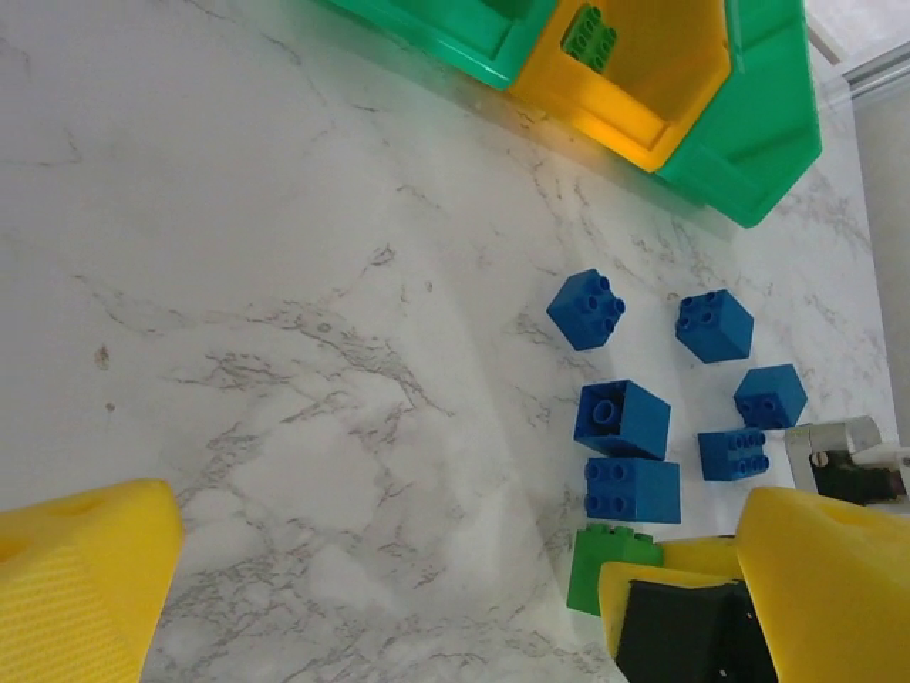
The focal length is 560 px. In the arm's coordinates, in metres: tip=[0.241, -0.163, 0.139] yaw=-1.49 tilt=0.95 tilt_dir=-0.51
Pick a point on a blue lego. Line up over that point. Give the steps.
Blue lego: pixel (586, 312)
Spot straight below the gripper: (234, 488)
Error right in the picture ≈ 0.164 m
Error up in the picture ≈ 0.088 m
Picture right, in the arm's axes = (cos(yaw), sin(yaw)) = (cos(-1.49), sin(-1.49)) = (0.081, -0.997)
Picture up, in the arm's axes = (-sin(yaw), cos(yaw)) = (0.997, 0.081)
Move = error right · picture right + error up · picture up = 0.164 · (0.081, -0.997) + 0.088 · (0.997, 0.081) = (0.101, -0.156) m
New position = tip + move = (0.241, -0.163) + (0.101, -0.156) = (0.342, -0.319) m
Length of the move = √(0.101² + (-0.156)²) = 0.186 m
Lined up already (within 0.02 m)? 0.186 ≥ 0.02, so no
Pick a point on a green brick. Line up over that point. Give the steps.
Green brick: pixel (602, 544)
Spot straight below the gripper: (234, 488)
Error right in the picture ≈ 0.176 m
Error up in the picture ≈ -0.029 m
Picture right, in the arm's axes = (cos(yaw), sin(yaw)) = (cos(-1.49), sin(-1.49)) = (0.081, -0.997)
Picture up, in the arm's axes = (-sin(yaw), cos(yaw)) = (0.997, 0.081)
Move = error right · picture right + error up · picture up = 0.176 · (0.081, -0.997) + (-0.029) · (0.997, 0.081) = (-0.015, -0.178) m
New position = tip + move = (0.241, -0.163) + (-0.015, -0.178) = (0.226, -0.341) m
Length of the move = √((-0.015)² + (-0.178)²) = 0.179 m
Lined up already (within 0.02 m)? 0.179 ≥ 0.02, so no
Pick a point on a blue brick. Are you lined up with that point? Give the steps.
Blue brick: pixel (715, 326)
Spot straight below the gripper: (234, 488)
Error right in the picture ≈ 0.277 m
Error up in the picture ≈ 0.097 m
Picture right, in the arm's axes = (cos(yaw), sin(yaw)) = (cos(-1.49), sin(-1.49)) = (0.081, -0.997)
Picture up, in the arm's axes = (-sin(yaw), cos(yaw)) = (0.997, 0.081)
Move = error right · picture right + error up · picture up = 0.277 · (0.081, -0.997) + 0.097 · (0.997, 0.081) = (0.119, -0.268) m
New position = tip + move = (0.241, -0.163) + (0.119, -0.268) = (0.360, -0.431) m
Length of the move = √(0.119² + (-0.268)²) = 0.293 m
Lined up (within 0.02 m)? 0.293 ≥ 0.02, so no
